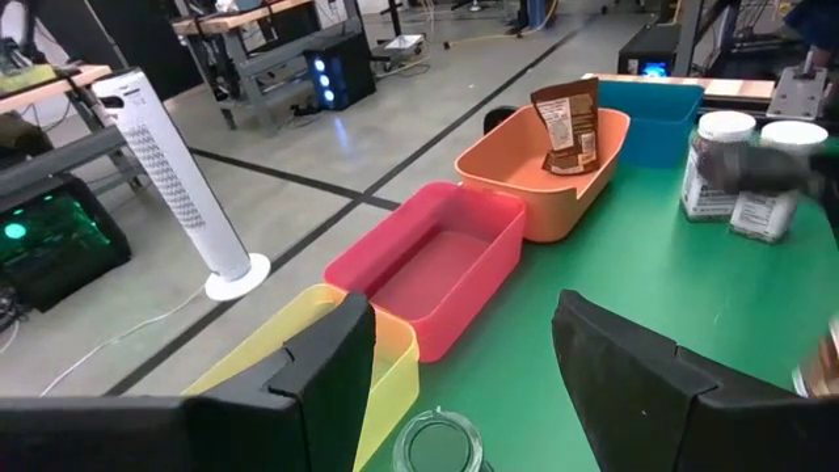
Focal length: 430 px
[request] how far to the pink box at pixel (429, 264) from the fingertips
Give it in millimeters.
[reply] 374 mm.
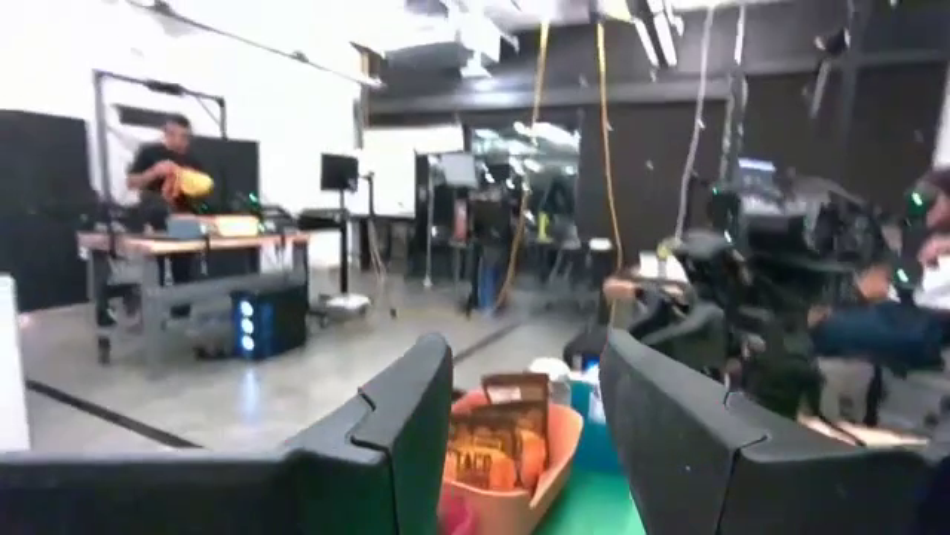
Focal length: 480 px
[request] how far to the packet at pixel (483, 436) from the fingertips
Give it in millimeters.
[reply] 405 mm.
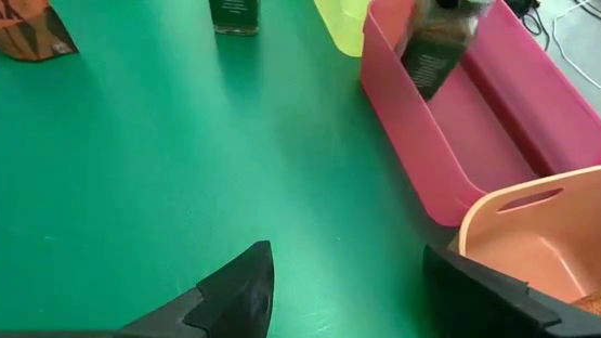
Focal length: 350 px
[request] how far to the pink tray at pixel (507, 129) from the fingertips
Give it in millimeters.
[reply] 276 mm.
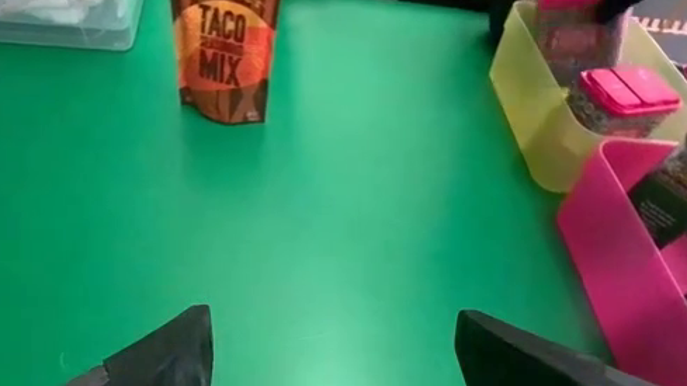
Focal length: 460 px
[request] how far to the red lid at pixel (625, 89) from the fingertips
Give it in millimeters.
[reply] 343 mm.
